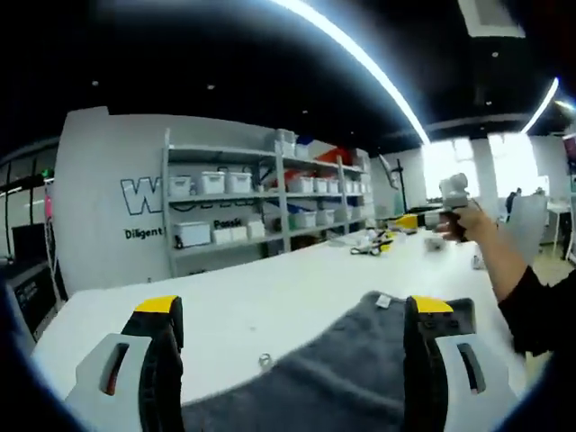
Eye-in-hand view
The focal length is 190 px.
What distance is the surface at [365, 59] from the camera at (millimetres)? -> Roughly 1425mm.
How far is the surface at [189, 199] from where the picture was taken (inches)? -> Roughly 69.5in.
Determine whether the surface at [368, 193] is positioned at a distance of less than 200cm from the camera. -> No.
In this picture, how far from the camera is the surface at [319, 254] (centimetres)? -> Roughly 111.7cm.
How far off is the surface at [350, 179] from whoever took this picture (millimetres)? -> Roughly 4713mm.
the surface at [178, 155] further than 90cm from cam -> Yes.
